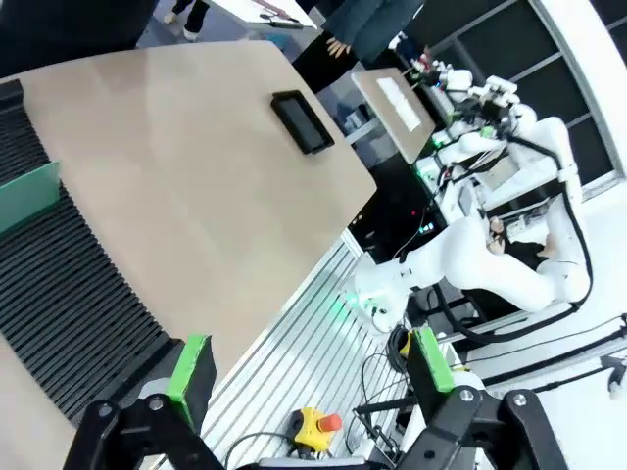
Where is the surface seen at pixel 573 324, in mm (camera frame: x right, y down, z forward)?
(2497, 808, 2691)

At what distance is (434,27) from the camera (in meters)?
3.753

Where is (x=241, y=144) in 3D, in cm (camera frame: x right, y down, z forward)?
(-15.0, -20.2, 71.9)

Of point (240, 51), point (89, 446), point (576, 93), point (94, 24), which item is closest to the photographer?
point (89, 446)

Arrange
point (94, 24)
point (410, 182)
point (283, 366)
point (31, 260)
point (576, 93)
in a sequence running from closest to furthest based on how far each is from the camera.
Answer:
1. point (31, 260)
2. point (94, 24)
3. point (283, 366)
4. point (410, 182)
5. point (576, 93)

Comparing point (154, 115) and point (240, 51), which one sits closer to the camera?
point (154, 115)

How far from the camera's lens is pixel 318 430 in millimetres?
667

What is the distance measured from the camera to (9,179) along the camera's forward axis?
327mm

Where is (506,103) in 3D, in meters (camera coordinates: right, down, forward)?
(0.488, -0.345, 0.755)

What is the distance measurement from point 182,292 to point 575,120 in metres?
4.967

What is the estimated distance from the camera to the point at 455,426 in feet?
0.268

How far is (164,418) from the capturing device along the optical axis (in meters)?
0.087

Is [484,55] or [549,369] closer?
[549,369]

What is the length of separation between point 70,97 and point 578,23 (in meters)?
4.699

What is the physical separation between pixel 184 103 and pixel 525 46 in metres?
4.512

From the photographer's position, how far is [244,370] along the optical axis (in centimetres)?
68.3

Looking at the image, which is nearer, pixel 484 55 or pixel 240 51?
pixel 240 51

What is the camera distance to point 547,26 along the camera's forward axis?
3.084 meters

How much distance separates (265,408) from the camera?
2.225 ft

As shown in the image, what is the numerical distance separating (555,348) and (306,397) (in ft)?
10.034

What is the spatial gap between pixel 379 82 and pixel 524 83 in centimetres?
292.1

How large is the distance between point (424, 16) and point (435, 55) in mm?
542

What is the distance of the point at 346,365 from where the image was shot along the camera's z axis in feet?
2.989
